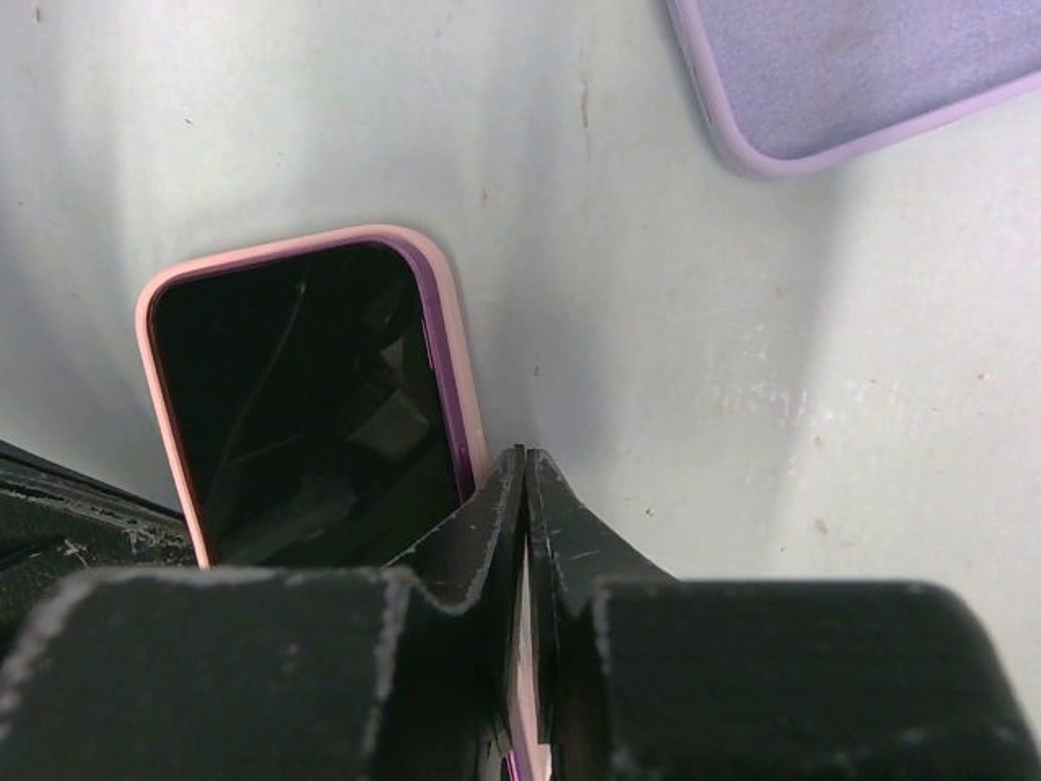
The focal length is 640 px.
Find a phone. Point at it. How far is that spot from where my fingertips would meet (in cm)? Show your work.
Where the fingertips would meet: at (522, 467), depth ~ 14.9 cm
Phone: at (309, 365), depth ~ 14.0 cm
Forward = object depth - fingertip depth = 14.0 - 14.9 = -0.9 cm
Right of the fingertips ~ -4.7 cm
Down from the fingertips ~ -2.3 cm
Total distance = sqrt(forward**2 + right**2 + down**2) = sqrt((-0.9)**2 + (-4.7)**2 + (-2.3)**2) = 5.3 cm
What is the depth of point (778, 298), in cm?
13.9
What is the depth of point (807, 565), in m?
0.149
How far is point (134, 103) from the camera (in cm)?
14.9
